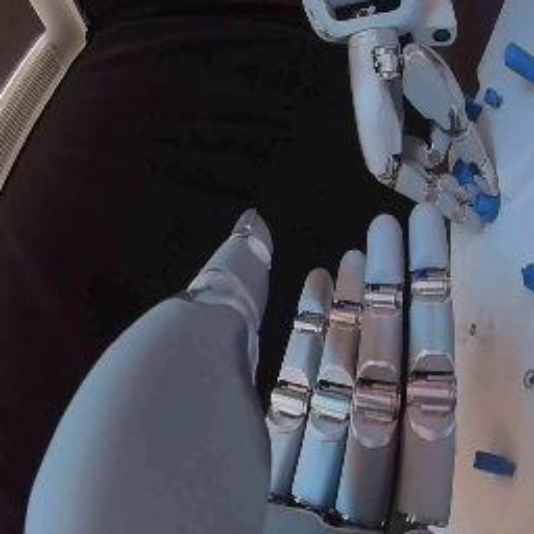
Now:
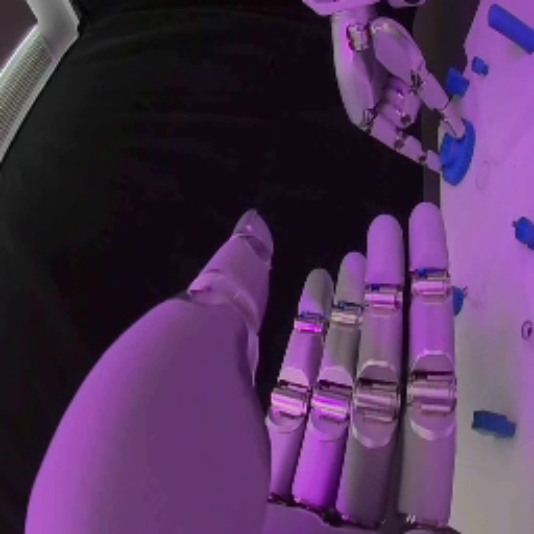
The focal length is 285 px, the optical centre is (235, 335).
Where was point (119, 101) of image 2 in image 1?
[128, 111]
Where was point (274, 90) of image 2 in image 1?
[283, 102]
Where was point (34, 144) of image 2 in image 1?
[43, 154]
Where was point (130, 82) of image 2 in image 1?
[138, 92]
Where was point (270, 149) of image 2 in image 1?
[279, 163]
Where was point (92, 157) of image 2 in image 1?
[101, 168]
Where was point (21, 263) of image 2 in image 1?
[31, 274]
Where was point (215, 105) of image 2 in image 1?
[224, 117]
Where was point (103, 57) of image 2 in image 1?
[111, 66]
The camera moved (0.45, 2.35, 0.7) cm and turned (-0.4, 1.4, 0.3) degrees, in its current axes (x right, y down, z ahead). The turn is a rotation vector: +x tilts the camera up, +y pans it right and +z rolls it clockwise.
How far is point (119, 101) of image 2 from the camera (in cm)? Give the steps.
In image 1: (128, 111)
Lens distortion: too large to triangulate
Depth ≈ 79.2 cm
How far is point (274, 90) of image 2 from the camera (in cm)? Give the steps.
In image 1: (283, 102)
Lens distortion: too large to triangulate
Depth ≈ 68.6 cm
